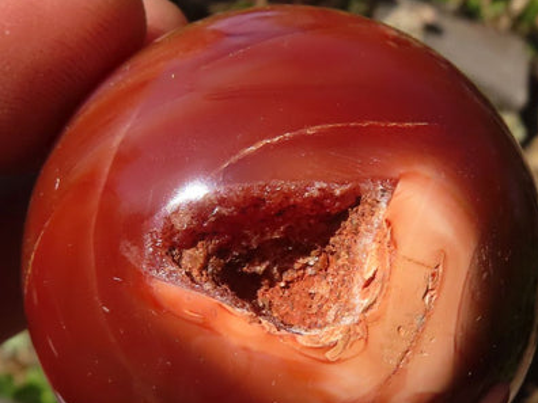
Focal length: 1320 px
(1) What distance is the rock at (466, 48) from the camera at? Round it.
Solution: 134 cm
